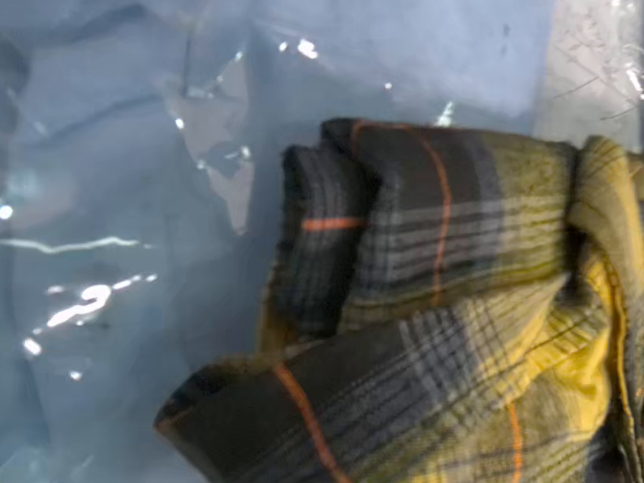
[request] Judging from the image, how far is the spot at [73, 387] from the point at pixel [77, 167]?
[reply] Approximately 5 centimeters
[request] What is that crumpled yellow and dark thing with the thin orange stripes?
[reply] It looks like a plaid piece of clothing, probably a shirt.
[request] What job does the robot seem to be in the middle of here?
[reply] Handling or sorting clothes
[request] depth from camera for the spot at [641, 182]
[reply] Approximately 18 centimeters
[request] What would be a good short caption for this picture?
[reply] Plaid fabric beside shiny clear plastic
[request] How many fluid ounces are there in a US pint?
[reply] 16 fluid ounces
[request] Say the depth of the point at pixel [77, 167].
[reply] Approximately 12 centimeters
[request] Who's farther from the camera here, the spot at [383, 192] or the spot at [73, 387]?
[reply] The spot at [73, 387]
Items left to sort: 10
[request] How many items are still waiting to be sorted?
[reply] There are 10 items left to sort.
